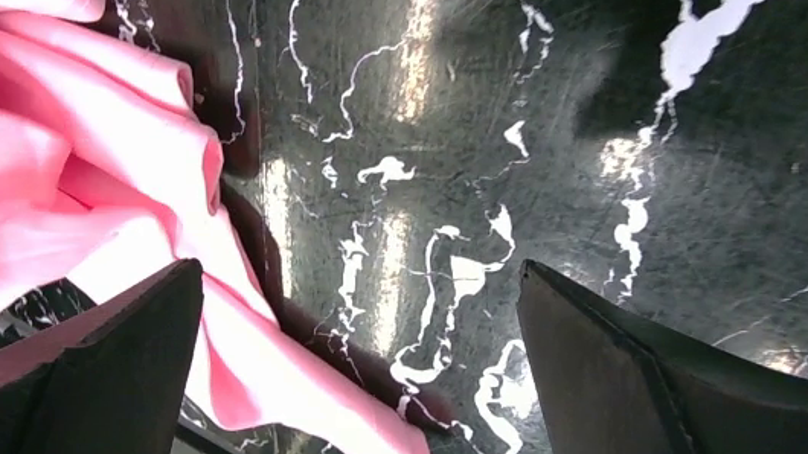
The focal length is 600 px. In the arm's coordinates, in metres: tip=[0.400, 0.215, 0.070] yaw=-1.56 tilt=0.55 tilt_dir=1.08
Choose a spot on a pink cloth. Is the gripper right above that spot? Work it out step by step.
Pink cloth: pixel (43, 153)
Spot straight below the gripper: (444, 159)
Error right in the image ≈ -0.148 m
Error up in the image ≈ -0.016 m
Image right, in the arm's axes = (cos(yaw), sin(yaw)) = (cos(-1.56), sin(-1.56)) = (0.011, -1.000)
Image up, in the arm's axes = (-sin(yaw), cos(yaw)) = (1.000, 0.011)
Move = error right * image right + error up * image up = -0.148 * (0.011, -1.000) + (-0.016) * (1.000, 0.011) = (-0.018, 0.148) m
Target = tip + move = (0.400, 0.215) + (-0.018, 0.148) = (0.382, 0.363) m
Length of the move = sqrt((-0.018)^2 + 0.148^2) = 0.149 m
Lined up (within 0.02 m)? 0.149 >= 0.02, so no
